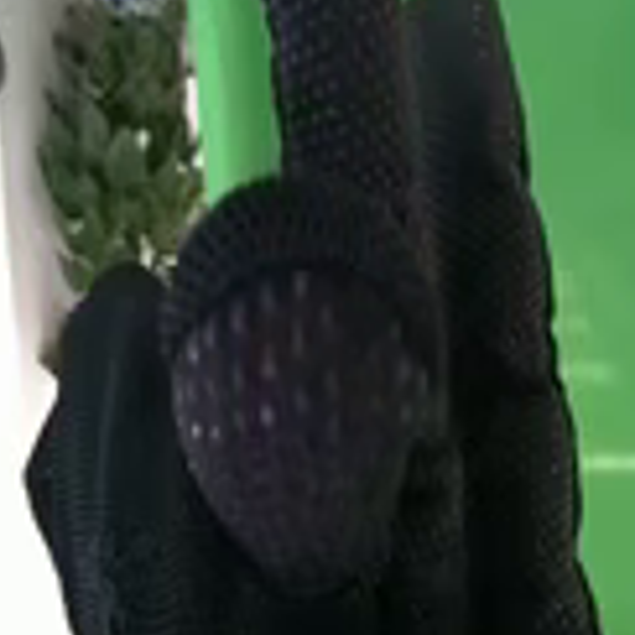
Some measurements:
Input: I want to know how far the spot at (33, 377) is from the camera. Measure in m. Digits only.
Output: 2.74
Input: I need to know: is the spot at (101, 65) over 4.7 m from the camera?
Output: no
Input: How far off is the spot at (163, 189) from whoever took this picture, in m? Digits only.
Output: 2.81
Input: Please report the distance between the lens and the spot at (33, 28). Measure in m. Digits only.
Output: 2.73
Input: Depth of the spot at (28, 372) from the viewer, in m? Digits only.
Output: 2.71
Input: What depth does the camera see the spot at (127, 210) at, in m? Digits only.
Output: 2.80
